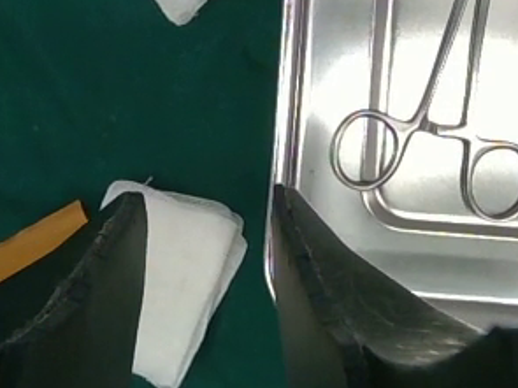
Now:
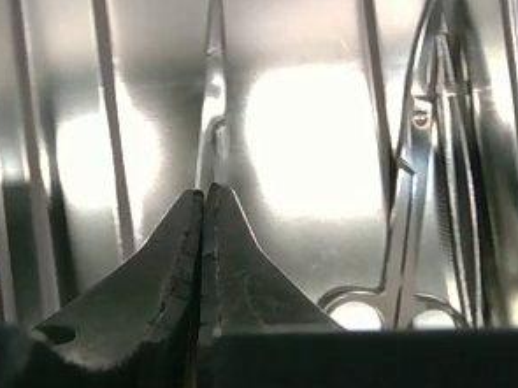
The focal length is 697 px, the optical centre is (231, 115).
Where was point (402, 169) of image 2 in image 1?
out of view
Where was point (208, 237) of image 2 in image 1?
on the gripper
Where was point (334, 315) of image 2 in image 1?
out of view
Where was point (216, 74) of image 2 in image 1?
out of view
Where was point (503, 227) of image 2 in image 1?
out of view
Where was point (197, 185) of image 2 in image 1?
out of view
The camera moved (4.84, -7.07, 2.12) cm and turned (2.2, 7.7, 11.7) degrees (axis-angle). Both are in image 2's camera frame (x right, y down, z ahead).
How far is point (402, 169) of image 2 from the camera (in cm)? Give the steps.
Match in image 1: out of view, so can't triangulate
Depth by eye: about 23.3 cm
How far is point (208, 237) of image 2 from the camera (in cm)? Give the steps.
Match in image 1: it moves with the camera, so can't triangulate
Depth by eye: about 11.3 cm
